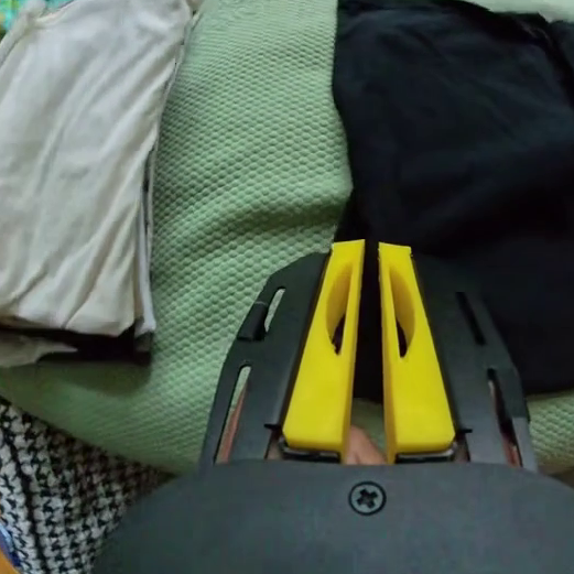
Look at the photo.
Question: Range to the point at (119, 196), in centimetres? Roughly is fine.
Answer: 17 centimetres

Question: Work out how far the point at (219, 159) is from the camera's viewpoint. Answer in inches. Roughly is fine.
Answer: 9 inches

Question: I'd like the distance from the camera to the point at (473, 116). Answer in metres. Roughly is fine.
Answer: 0.18 metres

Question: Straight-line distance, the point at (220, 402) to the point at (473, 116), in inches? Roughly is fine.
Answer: 10 inches

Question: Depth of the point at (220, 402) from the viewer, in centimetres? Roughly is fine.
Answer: 8 centimetres

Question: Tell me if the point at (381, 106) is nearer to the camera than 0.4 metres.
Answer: yep

